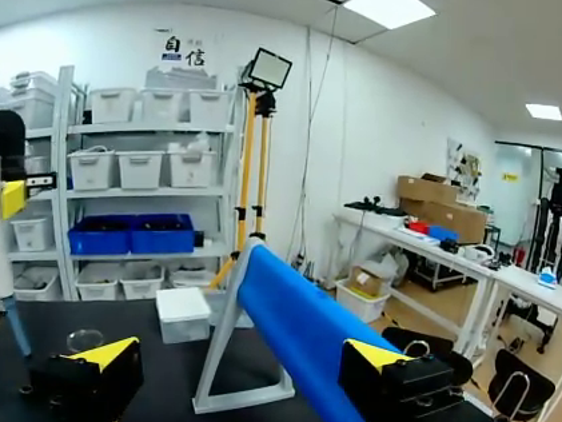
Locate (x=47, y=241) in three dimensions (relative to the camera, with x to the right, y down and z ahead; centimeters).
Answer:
(-158.8, 15.9, 143.6)

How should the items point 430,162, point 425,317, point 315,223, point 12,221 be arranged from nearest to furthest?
point 12,221
point 425,317
point 315,223
point 430,162

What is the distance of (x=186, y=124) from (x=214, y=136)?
19.58 inches

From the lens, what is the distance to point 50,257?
54.81 inches

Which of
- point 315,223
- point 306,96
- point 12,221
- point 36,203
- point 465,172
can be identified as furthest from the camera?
point 465,172

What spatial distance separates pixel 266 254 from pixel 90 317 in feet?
1.744

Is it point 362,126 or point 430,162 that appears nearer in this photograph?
point 362,126

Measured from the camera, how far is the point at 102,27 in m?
1.674

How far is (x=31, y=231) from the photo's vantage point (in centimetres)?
132.0

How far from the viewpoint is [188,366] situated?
43.6cm

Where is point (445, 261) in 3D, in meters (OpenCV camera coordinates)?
(1.034, 0.275, 1.524)

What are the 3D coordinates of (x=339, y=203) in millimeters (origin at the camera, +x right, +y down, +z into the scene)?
(613, -84, 2902)

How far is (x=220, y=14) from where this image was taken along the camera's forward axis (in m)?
2.086

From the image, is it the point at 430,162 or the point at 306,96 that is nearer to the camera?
the point at 306,96

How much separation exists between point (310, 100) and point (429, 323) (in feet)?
7.535

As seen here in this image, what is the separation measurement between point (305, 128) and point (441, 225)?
177.5 centimetres

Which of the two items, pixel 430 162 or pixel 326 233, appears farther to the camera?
pixel 430 162

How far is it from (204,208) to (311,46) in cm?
194.0

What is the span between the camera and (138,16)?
179.1cm

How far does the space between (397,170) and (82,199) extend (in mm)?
3301

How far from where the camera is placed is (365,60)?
2801mm

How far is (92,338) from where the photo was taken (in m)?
0.353

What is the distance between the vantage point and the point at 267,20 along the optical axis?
227.6cm
